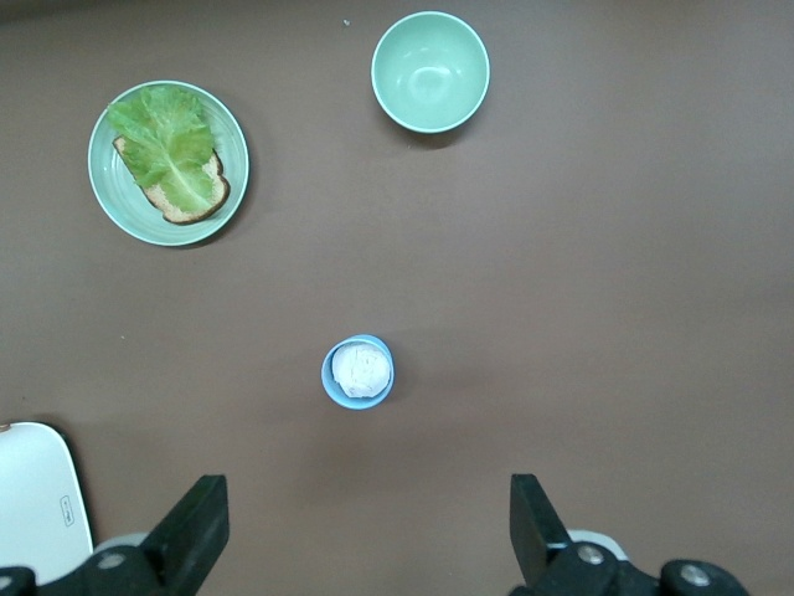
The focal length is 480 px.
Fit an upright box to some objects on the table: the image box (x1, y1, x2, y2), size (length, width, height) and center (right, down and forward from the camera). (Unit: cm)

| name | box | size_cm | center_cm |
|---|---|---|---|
| green bowl | [371, 11, 490, 133] | [13.3, 12.9, 4.0] | [4.0, -26.5, 57.6] |

